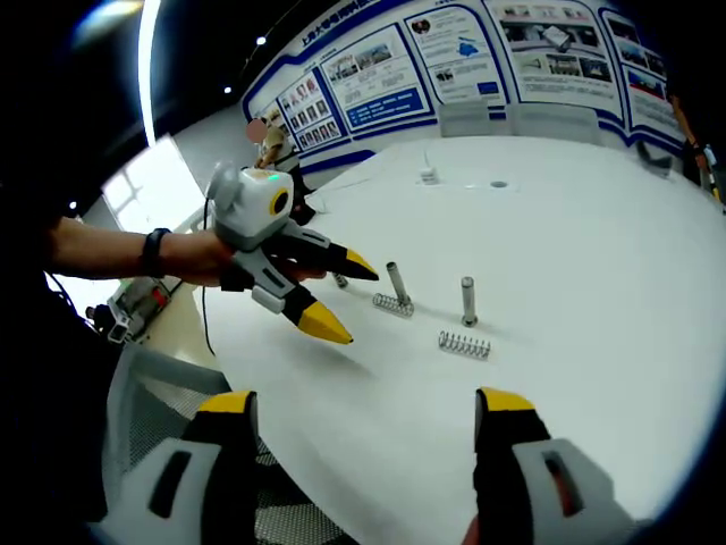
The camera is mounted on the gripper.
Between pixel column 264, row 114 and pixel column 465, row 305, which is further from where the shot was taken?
Pixel column 264, row 114
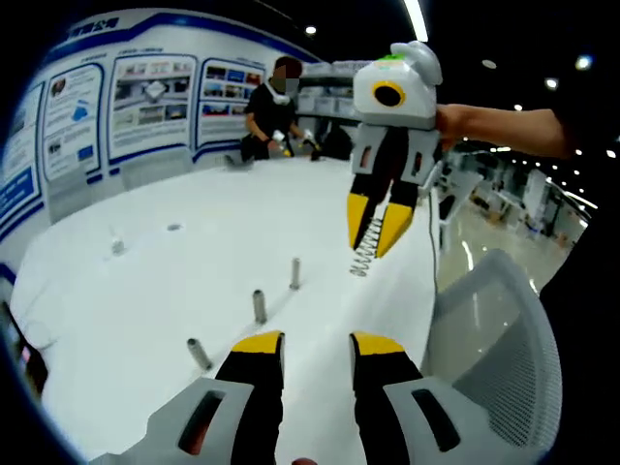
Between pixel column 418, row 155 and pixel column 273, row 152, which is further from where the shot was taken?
Pixel column 273, row 152
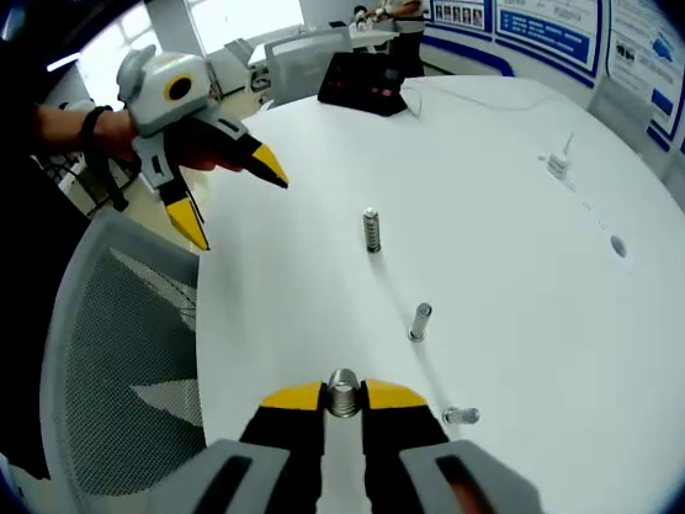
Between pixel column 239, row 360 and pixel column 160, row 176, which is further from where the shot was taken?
Pixel column 239, row 360
